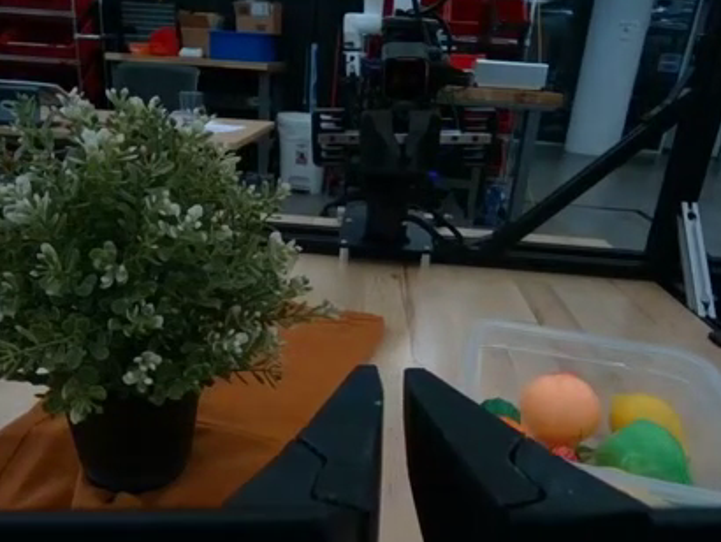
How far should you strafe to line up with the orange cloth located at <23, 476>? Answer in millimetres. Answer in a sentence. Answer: The sideways correction needed to align the end effector with the orange cloth located at <23, 476> is 202 millimetres left.
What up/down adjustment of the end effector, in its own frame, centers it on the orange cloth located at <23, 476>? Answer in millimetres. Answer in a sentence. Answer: The TCP, moving up or down in the end effector's frame to center on the orange cloth located at <23, 476>, needs to go 160 millimetres down.
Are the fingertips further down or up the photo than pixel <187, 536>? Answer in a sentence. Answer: The fingertips are further up in the photo.
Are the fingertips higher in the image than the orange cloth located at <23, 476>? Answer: Yes.
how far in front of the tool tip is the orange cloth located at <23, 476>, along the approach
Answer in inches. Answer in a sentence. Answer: The remaining forward travel before the fingers are even with the orange cloth located at <23, 476> is 7.3 inches.
